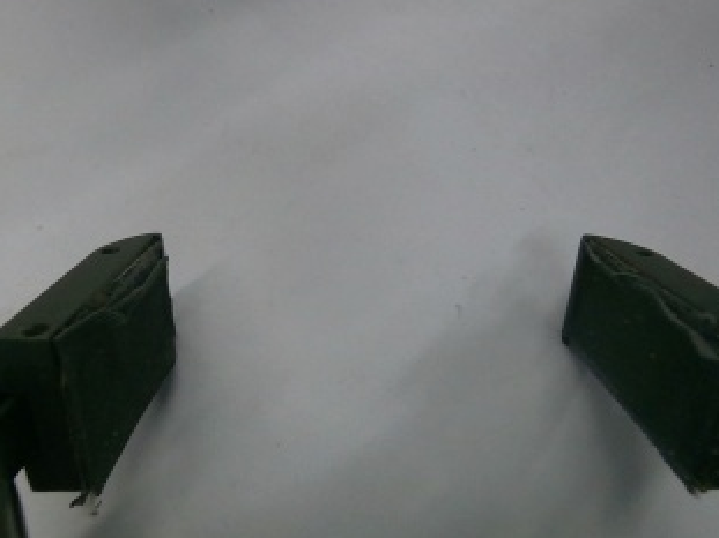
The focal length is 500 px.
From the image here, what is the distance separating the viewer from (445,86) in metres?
0.133

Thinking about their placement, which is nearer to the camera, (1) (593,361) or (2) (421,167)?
(1) (593,361)

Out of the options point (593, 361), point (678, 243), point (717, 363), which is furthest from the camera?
point (678, 243)

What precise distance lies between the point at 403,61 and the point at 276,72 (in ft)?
0.113

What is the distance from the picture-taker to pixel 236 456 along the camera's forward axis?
0.298 ft

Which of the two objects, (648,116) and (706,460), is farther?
(648,116)

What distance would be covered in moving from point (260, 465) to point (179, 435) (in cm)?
1.6

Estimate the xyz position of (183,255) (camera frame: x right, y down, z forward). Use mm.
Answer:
(-38, -3, 108)

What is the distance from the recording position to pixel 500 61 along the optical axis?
0.454 ft

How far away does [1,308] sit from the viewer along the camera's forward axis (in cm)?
10.0

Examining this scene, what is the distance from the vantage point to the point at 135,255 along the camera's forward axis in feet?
0.258

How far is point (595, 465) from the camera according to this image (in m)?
0.094

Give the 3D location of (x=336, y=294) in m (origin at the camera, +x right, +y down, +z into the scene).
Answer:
(-0.005, 0.005, 0.106)

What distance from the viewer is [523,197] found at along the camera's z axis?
0.391 ft

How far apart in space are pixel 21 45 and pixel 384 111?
0.331 feet

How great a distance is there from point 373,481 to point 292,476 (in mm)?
15

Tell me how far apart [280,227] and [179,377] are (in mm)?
39

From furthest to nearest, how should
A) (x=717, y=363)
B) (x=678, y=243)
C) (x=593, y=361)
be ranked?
(x=678, y=243)
(x=593, y=361)
(x=717, y=363)

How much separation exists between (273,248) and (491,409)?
0.056 metres

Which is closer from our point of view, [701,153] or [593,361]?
[593,361]

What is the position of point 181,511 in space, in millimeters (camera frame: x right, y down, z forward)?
(-31, 43, 86)

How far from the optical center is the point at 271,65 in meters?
0.133

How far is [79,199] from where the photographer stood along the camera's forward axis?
11.2 cm
